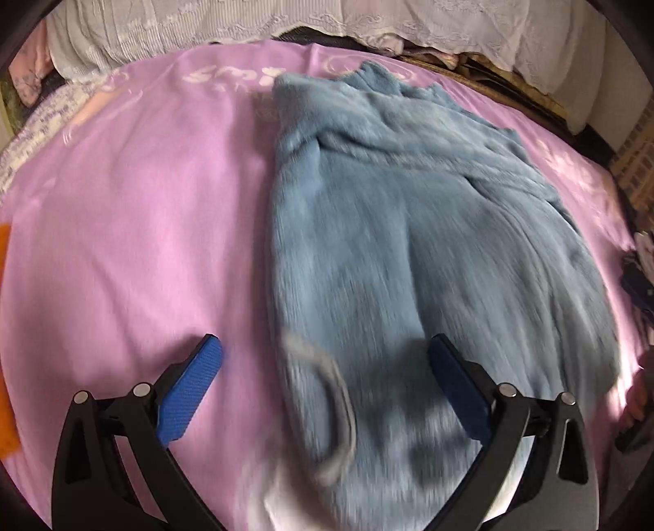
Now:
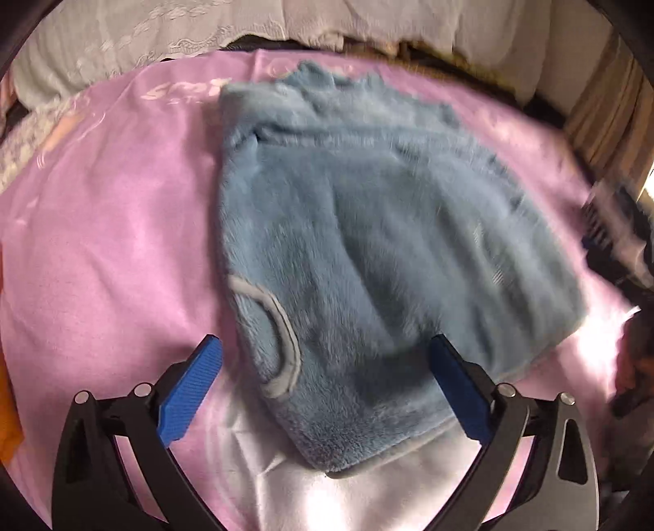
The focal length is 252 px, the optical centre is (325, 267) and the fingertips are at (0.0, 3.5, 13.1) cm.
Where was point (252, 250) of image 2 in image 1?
[313, 295]
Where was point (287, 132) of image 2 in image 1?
[356, 142]
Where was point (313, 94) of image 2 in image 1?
[381, 100]
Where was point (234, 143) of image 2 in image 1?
[291, 147]
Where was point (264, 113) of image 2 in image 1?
[331, 115]
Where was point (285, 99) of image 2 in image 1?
[352, 102]
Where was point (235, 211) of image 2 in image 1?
[292, 240]
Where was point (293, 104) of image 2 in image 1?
[361, 109]
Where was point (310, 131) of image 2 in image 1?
[383, 145]
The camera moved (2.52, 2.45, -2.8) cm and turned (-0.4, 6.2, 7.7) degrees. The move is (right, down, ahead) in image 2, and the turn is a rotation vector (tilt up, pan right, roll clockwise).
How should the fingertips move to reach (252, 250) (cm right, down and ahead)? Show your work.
Match in image 1: (313, 295)
Lens distortion: small
Without the rotation = (313, 295) rotated by (0.4, -6.2, -7.7) degrees = (289, 297)
Disparity in y = 297 - 250 = 47 px
Pixels from centre = 297 - 267 = 30 px
Depth = (focal length * move down - pixels from centre * move ahead) / disparity = (252 * 2.45 - 30 * (-2.8)) / 47 = (617.4 - (-84)) / 47 = 701.4 / 47 = 14.9 cm
Right of the camera ~ -4.5 cm
Down from the camera ~ -1.0 cm
From the fingertips = (right, down, depth) - fingertips = (-4.5, -1.0, 14.9) - (0.0, 3.5, 13.1) = (-4.5, -4.5, 1.8) cm
Between the fingers? no
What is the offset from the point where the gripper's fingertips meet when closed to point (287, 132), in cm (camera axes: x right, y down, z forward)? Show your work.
Match in image 1: (356, 142)
Lens distortion: too large to triangulate
Estimated depth ~ 19.2 cm
Right of the camera ~ -3.3 cm
Down from the camera ~ -11.6 cm
From the fingertips = (right, down, depth) - fingertips = (-3.3, -11.6, 19.2) - (0.0, 3.5, 13.1) = (-3.3, -15.1, 6.1) cm
Between the fingers? no
